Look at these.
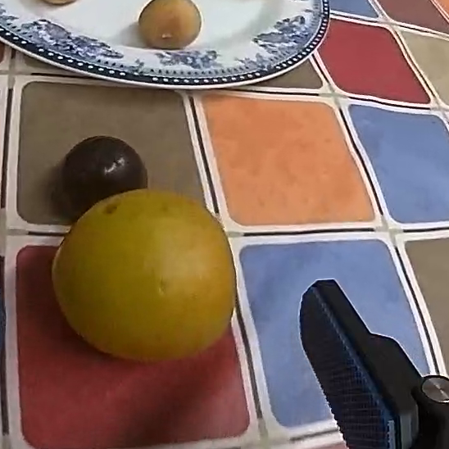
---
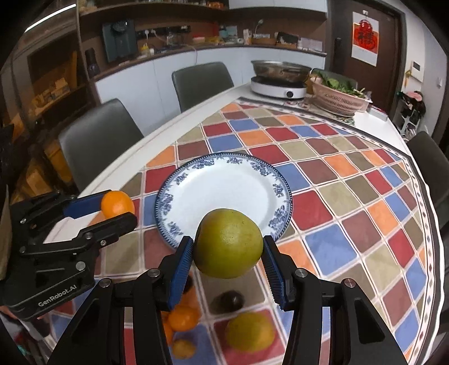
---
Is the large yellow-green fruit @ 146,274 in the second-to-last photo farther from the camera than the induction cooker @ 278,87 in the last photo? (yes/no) No.
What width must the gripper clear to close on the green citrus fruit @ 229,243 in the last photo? 1.7 in.
